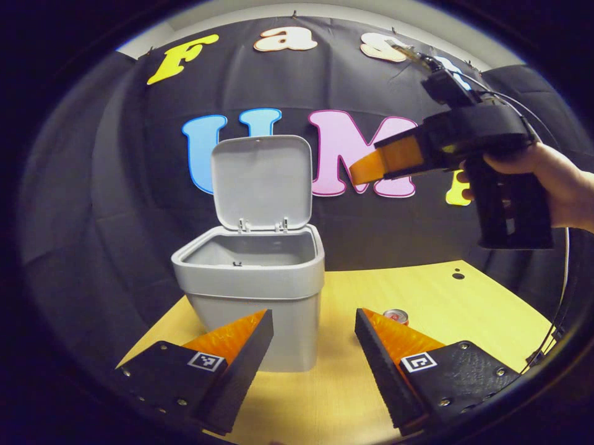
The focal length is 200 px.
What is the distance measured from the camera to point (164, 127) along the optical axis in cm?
49.5

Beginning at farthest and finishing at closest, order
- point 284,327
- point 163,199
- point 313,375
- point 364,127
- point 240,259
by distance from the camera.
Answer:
point 163,199
point 364,127
point 240,259
point 313,375
point 284,327

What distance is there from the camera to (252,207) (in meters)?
0.383

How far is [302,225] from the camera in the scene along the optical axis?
15.34 inches

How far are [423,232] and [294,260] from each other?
20.86 inches

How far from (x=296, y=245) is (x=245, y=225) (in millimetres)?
114

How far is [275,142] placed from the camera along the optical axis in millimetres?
331

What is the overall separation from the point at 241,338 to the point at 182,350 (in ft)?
0.133

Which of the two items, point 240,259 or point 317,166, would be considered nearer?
point 240,259

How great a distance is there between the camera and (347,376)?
26.8cm

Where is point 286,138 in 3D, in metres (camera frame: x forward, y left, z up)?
(0.327, 0.022, 0.173)

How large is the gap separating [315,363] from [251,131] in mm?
691

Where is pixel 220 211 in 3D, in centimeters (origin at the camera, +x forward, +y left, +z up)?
(38.7, 15.8, 2.6)

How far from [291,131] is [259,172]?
0.265 metres

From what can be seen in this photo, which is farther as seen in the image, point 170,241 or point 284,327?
point 170,241

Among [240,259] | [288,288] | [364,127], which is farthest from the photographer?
[364,127]

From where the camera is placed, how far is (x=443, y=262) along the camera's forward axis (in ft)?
2.283

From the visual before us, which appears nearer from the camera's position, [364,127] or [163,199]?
[364,127]

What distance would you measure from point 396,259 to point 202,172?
78.2 cm

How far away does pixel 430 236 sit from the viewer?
0.645 meters

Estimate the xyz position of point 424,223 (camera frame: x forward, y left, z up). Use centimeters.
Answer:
(62.3, -47.1, 0.0)

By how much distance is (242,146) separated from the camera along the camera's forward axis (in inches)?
13.11

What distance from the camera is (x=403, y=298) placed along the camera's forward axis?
20.17 inches
